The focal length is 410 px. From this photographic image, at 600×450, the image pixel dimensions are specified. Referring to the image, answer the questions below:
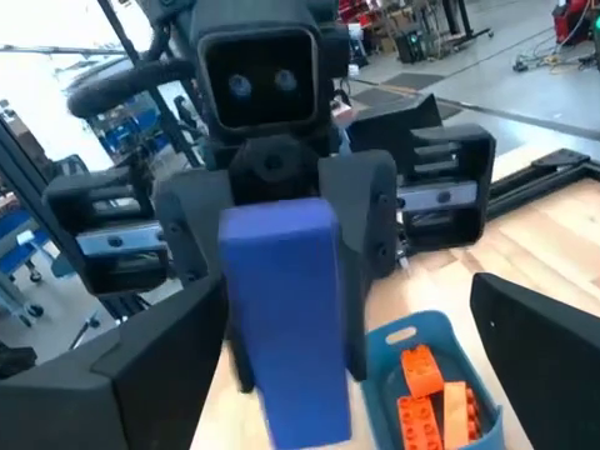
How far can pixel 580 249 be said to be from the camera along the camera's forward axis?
471mm

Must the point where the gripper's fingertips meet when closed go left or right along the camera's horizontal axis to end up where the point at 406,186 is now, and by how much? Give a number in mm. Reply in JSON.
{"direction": "right", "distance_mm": 35}

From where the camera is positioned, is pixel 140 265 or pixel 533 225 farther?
pixel 533 225

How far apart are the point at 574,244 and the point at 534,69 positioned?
4.095m

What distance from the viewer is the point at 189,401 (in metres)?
0.083

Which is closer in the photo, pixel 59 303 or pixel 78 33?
pixel 59 303

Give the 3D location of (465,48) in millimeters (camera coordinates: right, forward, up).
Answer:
(2271, 5357, 2423)

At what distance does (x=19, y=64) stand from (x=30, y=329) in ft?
8.092

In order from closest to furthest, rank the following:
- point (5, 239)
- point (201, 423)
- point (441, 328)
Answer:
1. point (441, 328)
2. point (201, 423)
3. point (5, 239)

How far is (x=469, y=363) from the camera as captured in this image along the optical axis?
0.365 meters

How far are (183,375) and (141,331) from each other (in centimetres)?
1.4

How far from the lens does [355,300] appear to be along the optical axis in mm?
109

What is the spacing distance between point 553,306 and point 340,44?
0.128m

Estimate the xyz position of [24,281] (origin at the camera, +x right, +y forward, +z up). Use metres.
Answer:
(-2.641, 3.951, -0.546)

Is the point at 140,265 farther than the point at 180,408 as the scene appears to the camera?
Yes

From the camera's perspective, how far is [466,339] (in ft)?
1.432

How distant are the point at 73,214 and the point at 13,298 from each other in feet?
13.283

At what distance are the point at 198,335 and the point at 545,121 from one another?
3.243 m

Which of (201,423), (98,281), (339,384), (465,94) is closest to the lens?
(339,384)

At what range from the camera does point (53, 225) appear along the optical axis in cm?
55.5

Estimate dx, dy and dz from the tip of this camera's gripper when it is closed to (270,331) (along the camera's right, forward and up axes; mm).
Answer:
(-23, -8, -9)

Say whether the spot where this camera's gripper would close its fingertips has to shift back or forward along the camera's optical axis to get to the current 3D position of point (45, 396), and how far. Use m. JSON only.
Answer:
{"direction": "back", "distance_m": 0.063}

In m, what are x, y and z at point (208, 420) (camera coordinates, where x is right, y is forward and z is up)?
(-0.114, 0.505, -0.243)

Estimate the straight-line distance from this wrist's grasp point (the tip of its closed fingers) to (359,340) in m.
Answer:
0.014

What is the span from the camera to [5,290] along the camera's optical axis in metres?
3.406

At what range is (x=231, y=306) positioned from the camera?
3.92 inches

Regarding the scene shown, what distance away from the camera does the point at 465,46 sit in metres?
5.357
